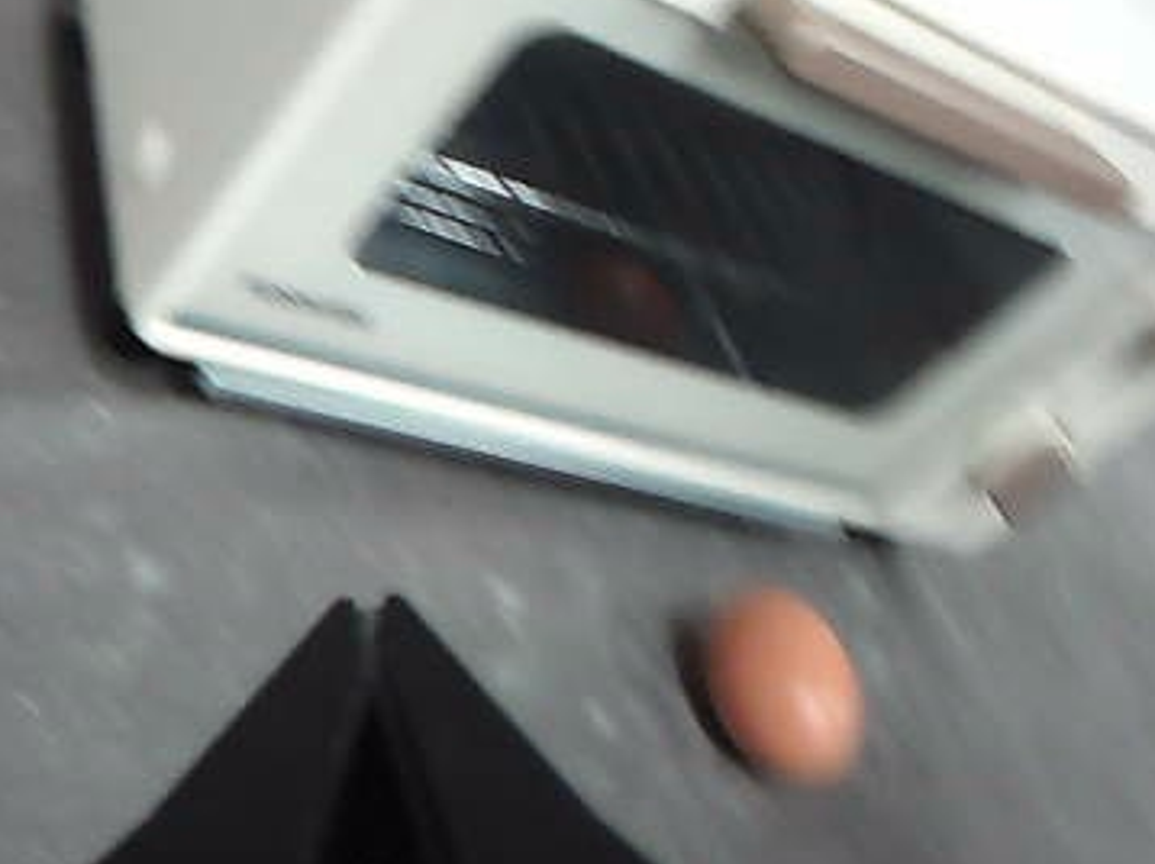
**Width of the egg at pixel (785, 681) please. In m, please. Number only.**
0.045

